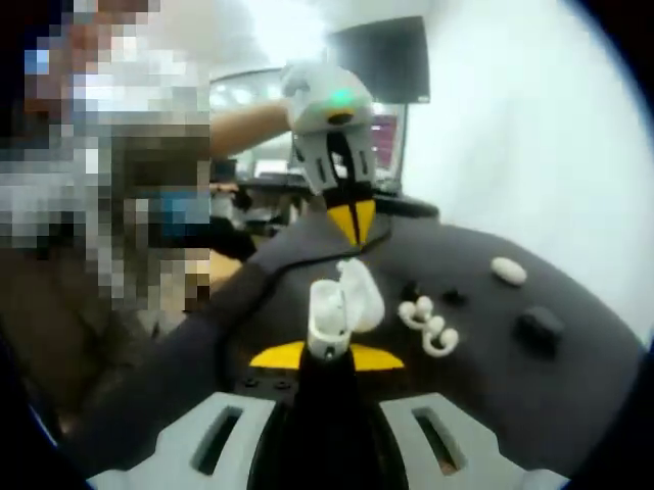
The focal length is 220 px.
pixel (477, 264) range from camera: 29 centimeters.
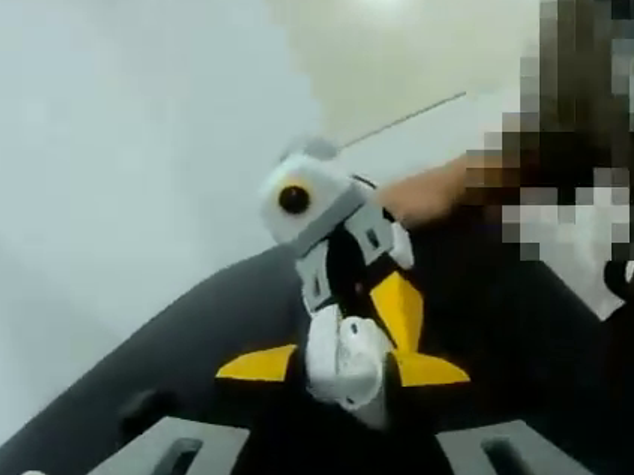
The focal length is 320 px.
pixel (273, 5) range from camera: 61 centimeters.
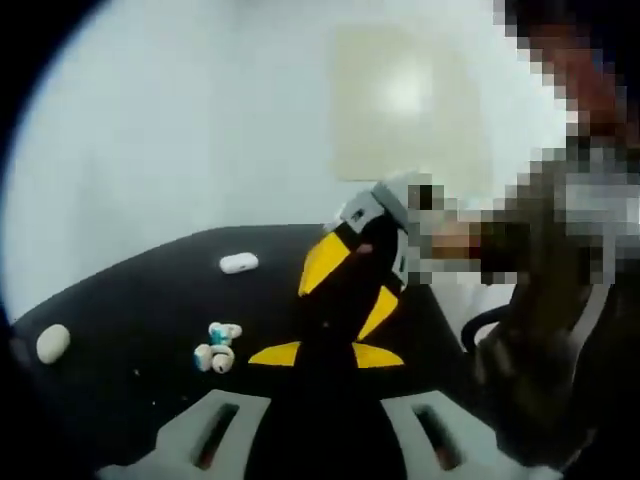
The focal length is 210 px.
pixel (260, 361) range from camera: 8 centimeters.
